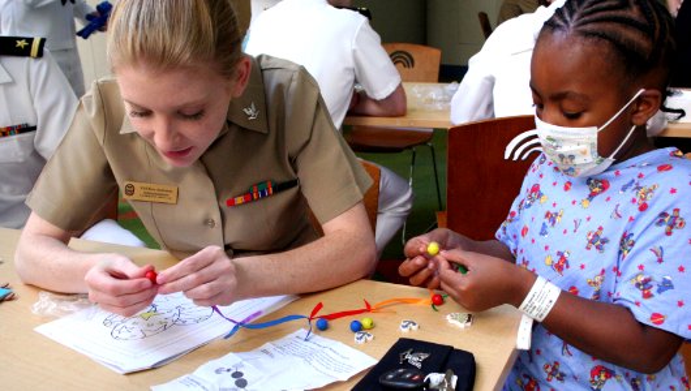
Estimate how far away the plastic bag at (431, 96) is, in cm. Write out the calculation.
Endpoints: (405, 87), (457, 87)
Actual size ≈ 26.5 cm
Size in pixels = 457 - 405 = 52 px
Focal length ≈ 690 px
Distance from the camera = focal length * actual size / size in pixels = 690 * 26.5 / 52 = 351.6 cm
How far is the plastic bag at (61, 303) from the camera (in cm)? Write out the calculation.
Endpoints: (34, 303), (86, 307)
Actual size ≈ 9.9 cm
Size in pixels = sqrt((86 - 34)^2 + (307 - 303)^2) = 52 px
Distance from the camera = focal length * actual size / size in pixels = 690 * 9.9 / 52 = 131.4 cm
